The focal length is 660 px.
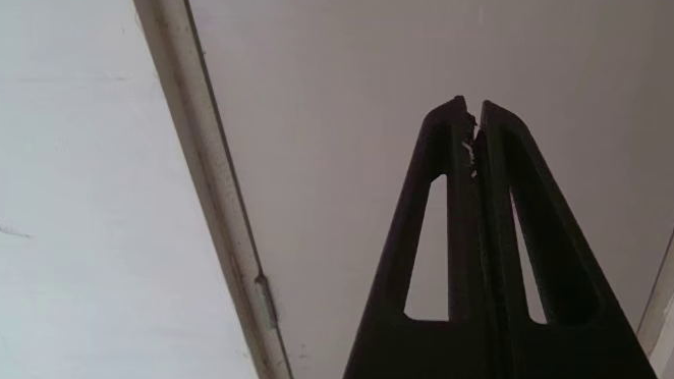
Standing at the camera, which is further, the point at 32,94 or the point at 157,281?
the point at 157,281

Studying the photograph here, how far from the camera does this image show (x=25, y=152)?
27.37 inches

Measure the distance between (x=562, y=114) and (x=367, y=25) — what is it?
21.8 cm

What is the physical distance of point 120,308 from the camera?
87.0 cm

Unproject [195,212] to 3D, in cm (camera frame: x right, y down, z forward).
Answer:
(-14.9, 2.3, 73.7)

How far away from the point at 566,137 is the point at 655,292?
0.307 meters

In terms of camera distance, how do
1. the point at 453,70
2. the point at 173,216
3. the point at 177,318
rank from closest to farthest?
1. the point at 453,70
2. the point at 173,216
3. the point at 177,318

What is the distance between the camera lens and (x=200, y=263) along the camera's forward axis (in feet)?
2.619

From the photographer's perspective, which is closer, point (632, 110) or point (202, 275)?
point (632, 110)

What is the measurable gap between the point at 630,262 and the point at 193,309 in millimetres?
548

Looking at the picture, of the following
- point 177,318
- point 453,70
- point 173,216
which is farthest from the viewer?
point 177,318

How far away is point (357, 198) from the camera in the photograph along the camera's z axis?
74.6cm

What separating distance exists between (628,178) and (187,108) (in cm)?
47.1

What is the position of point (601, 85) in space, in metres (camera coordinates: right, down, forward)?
(0.257, -0.102, 0.615)

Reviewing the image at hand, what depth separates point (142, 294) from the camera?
2.787 feet

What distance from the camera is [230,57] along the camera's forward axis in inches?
24.87

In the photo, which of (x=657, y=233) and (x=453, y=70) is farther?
(x=657, y=233)

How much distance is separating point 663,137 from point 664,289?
0.865 ft

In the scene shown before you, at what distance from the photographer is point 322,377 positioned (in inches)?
40.10

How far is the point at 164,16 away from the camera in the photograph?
0.605m

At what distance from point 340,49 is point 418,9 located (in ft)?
0.273

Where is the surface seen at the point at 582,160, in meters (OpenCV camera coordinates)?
(0.262, -0.031, 0.682)

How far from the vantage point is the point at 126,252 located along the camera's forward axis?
792mm
